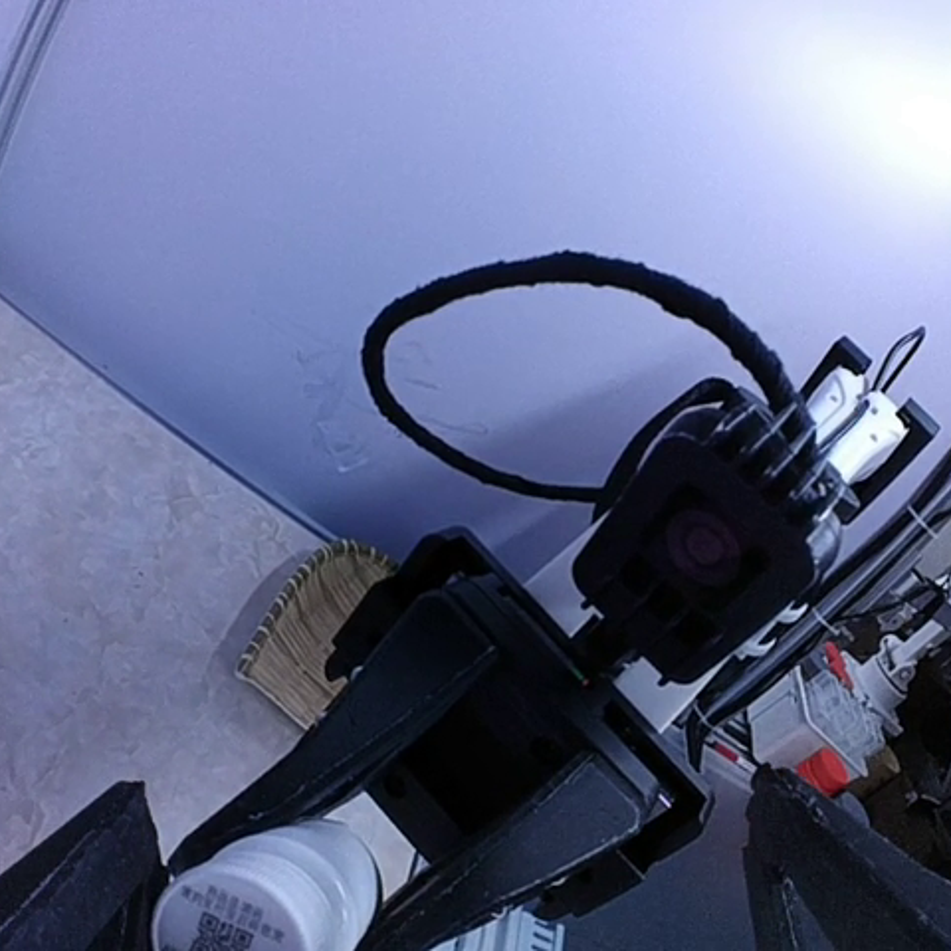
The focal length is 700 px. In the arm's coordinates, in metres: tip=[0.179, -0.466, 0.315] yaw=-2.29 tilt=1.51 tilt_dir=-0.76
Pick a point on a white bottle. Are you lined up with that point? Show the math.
White bottle: pixel (294, 886)
Spot straight below the gripper: (370, 885)
Error right in the picture ≈ -0.017 m
Error up in the picture ≈ -0.011 m
Picture right, in the arm's axes = (cos(yaw), sin(yaw)) = (cos(-2.29), sin(-2.29)) = (-0.659, -0.752)
Picture up, in the arm's axes = (-sin(yaw), cos(yaw)) = (0.752, -0.659)
Move = error right * picture right + error up * picture up = -0.017 * (-0.659, -0.752) + (-0.011) * (0.752, -0.659) = (0.003, 0.020) m
Goal = tip + move = (0.179, -0.466) + (0.003, 0.020) = (0.182, -0.446) m
Distance to move = sqrt(0.003^2 + 0.020^2) = 0.02022 m
Lined up (within 0.02 m)? 0.02022 >= 0.02, so no
